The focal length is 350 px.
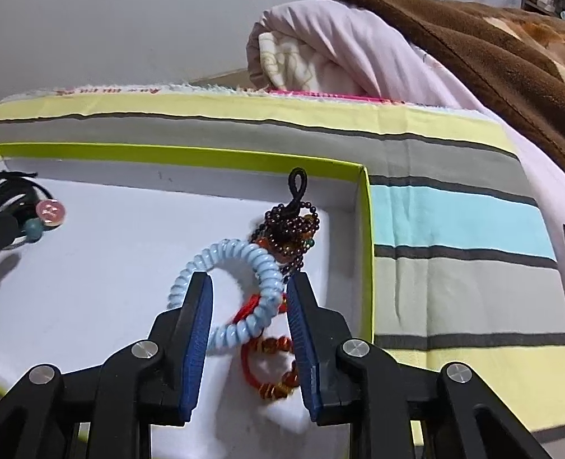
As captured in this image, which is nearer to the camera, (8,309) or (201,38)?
(8,309)

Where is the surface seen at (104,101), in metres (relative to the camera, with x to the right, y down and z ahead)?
(-0.168, -0.121, 0.281)

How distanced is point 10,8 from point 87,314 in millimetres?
1185

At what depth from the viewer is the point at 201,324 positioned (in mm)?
99

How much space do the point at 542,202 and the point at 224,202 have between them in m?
0.28

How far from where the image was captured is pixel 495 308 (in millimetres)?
150

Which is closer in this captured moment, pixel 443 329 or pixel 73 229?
pixel 443 329

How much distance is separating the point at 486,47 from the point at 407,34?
0.12 meters

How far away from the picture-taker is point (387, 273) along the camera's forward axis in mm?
171

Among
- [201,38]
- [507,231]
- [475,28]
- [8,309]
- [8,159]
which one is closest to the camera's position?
[8,309]

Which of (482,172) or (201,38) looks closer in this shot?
(482,172)

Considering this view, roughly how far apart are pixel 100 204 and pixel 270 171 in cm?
11.2

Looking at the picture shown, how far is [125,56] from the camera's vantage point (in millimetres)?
981

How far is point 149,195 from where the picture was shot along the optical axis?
0.666ft

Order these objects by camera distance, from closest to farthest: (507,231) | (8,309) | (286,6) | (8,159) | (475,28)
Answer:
(8,309)
(507,231)
(8,159)
(475,28)
(286,6)

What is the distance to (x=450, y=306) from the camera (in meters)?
0.15

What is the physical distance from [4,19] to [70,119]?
99.1 centimetres

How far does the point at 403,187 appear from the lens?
0.20 m

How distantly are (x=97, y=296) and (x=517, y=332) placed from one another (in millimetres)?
216

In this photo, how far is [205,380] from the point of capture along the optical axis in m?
0.14

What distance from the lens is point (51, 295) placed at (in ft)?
0.51

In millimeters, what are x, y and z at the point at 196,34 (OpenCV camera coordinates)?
(-285, -669, 1026)

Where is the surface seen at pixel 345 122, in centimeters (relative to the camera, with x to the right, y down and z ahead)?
(4.9, -8.0, 25.0)
